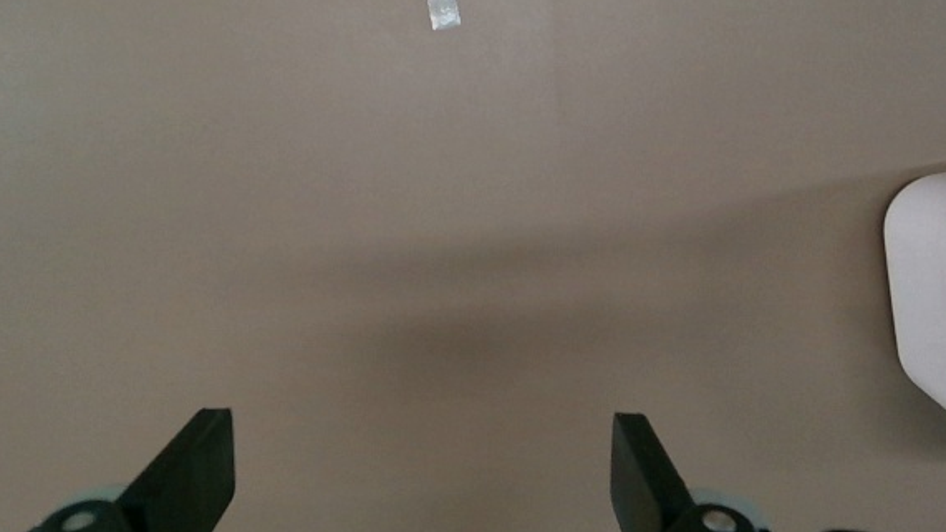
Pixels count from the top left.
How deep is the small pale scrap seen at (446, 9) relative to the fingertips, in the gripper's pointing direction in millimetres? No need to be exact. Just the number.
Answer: 393
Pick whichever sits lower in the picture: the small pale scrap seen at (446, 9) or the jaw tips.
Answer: the jaw tips
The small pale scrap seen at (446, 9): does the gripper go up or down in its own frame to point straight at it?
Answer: up
